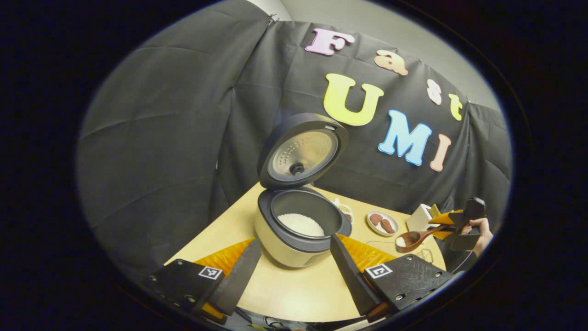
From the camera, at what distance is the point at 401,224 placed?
72.2 centimetres

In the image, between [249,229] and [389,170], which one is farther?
[389,170]

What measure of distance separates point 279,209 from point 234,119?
2.553 feet

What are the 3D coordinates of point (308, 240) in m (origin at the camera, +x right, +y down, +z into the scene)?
(0.033, 0.199, 0.323)

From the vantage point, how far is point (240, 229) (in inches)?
18.61

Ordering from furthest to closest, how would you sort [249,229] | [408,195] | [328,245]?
[408,195], [249,229], [328,245]

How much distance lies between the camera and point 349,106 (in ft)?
2.60

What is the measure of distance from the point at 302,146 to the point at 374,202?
0.88 m

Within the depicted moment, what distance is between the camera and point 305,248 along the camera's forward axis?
0.30m

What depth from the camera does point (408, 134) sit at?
2.490 ft

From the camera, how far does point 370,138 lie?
833mm

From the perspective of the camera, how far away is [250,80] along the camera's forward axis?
0.80 metres

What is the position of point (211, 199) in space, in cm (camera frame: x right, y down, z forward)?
(-65.0, 27.1, 99.8)

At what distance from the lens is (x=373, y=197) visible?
3.140ft

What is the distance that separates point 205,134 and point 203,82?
36.4cm

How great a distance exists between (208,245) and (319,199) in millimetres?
428

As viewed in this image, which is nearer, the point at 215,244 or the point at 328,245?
the point at 328,245

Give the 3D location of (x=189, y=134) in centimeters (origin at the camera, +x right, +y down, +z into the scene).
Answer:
(-57.7, -21.5, 64.1)

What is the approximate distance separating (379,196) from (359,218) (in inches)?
13.57

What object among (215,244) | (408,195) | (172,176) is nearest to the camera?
(215,244)

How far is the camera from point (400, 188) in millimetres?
893

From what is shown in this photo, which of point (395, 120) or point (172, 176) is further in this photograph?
point (395, 120)

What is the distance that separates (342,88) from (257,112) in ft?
1.92
